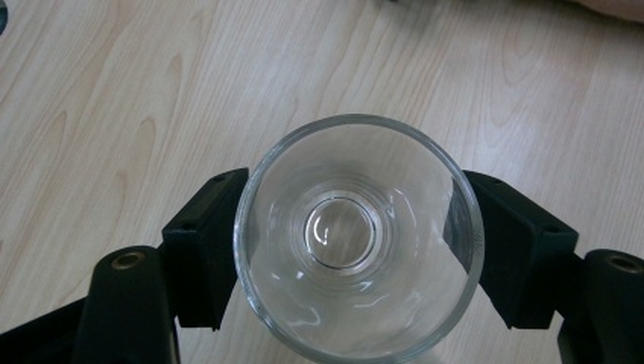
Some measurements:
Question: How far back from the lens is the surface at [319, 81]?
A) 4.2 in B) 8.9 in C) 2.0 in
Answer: B)

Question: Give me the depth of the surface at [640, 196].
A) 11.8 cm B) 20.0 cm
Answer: B)

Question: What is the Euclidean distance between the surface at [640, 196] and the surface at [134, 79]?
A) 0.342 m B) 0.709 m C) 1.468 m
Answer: A)

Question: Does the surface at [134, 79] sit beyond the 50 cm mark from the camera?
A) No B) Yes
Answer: A)

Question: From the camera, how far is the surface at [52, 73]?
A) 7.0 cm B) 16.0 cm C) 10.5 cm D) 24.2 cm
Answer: D)

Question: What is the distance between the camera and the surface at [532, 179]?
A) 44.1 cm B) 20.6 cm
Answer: B)

